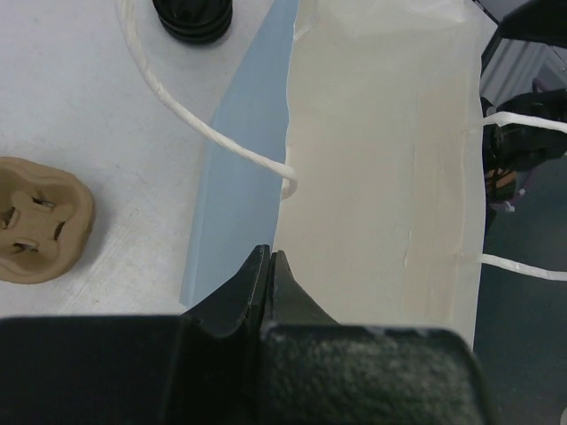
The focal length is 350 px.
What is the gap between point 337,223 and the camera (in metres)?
0.270

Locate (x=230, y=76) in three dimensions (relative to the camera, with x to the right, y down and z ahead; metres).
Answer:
(-0.065, -0.178, 0.441)

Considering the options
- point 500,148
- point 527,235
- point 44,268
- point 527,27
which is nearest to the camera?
point 527,27

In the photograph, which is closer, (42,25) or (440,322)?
(440,322)

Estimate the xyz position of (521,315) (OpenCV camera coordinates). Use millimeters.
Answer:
(372, 154, 534)

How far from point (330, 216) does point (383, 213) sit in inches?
1.55

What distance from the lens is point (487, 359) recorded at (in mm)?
505

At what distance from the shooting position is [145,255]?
387 mm

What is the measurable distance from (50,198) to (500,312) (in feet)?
2.002

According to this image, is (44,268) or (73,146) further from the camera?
(73,146)

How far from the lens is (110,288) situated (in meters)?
0.373

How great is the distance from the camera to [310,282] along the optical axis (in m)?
0.275

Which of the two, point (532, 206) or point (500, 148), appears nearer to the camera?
point (500, 148)

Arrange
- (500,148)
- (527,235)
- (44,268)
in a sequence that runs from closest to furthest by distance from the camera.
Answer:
(44,268) < (500,148) < (527,235)

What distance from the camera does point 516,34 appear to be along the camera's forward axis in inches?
9.20

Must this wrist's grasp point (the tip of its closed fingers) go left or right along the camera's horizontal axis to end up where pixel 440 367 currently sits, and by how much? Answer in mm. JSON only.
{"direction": "right", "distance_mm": 19}

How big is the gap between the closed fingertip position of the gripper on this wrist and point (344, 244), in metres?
0.131

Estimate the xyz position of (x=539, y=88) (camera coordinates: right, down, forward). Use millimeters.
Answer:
(454, -225, 607)

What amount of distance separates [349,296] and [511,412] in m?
0.434

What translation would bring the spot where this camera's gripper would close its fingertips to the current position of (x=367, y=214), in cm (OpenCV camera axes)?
(7.0, -1.8, 11.7)

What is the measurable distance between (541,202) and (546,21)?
1.492 ft

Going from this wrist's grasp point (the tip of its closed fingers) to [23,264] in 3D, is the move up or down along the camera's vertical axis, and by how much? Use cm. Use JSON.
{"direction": "down", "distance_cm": 2.5}

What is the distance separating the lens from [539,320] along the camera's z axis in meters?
0.543

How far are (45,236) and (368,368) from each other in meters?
0.391

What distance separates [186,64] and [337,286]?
32.9 cm

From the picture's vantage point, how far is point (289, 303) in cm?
8.7

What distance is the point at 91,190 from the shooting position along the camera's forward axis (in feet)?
1.244
